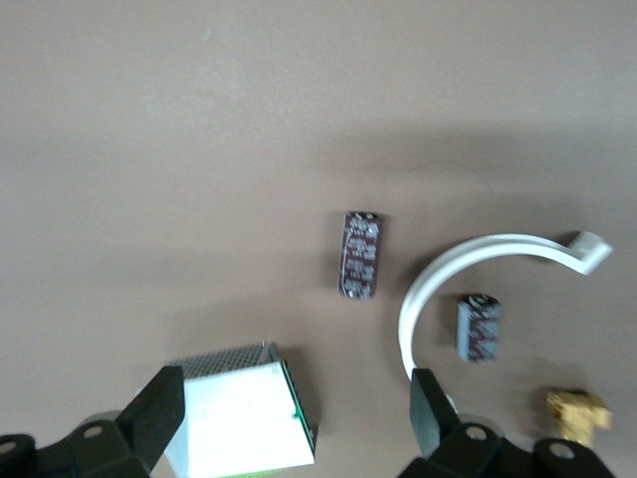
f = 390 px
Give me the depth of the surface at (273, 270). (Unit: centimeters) It's 31.9 cm away.
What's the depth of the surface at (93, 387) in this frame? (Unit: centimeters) Its depth is about 37.1 cm.
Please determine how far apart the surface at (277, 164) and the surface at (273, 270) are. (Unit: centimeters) Around 8.6 cm, point to point.
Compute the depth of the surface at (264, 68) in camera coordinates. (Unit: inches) The depth is 10.8 in.
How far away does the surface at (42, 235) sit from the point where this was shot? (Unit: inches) Its depth is about 12.9 in.
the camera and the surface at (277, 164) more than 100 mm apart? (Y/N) Y.
